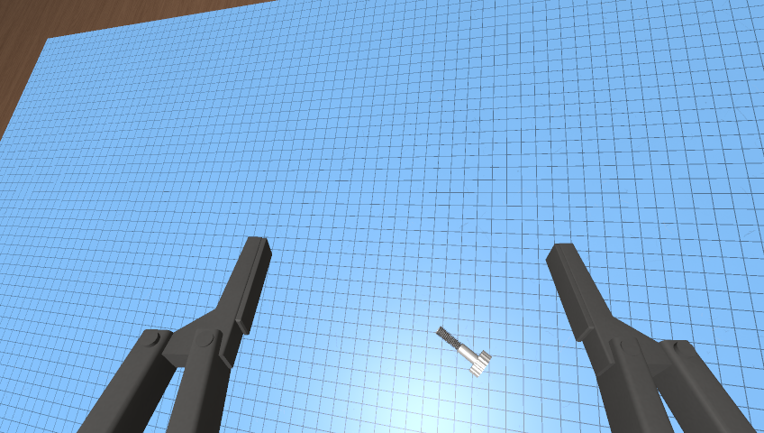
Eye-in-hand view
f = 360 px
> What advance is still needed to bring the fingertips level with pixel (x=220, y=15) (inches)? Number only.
12.7
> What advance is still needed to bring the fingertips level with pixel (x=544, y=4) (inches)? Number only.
8.9
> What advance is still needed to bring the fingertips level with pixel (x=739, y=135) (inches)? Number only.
4.0
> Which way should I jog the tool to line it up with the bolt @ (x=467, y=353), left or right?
right
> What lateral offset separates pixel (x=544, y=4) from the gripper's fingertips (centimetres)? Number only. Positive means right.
11.1
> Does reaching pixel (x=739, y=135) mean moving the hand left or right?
right
